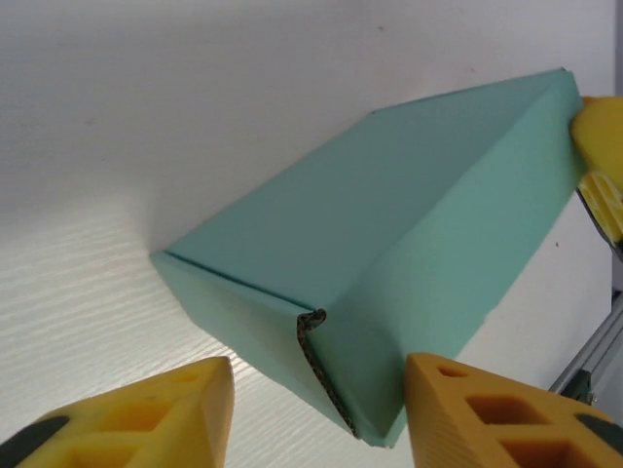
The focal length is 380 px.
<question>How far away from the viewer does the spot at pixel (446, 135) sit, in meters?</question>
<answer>0.139 meters.</answer>
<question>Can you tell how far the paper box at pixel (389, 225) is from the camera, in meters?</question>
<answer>0.099 meters.</answer>
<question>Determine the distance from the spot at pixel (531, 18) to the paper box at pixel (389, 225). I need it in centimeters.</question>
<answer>35.1 centimeters.</answer>
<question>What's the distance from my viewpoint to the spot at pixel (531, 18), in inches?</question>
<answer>13.2 inches.</answer>
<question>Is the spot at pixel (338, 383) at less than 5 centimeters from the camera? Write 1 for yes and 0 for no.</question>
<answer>0</answer>
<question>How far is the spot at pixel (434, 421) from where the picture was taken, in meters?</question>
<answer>0.072 meters.</answer>
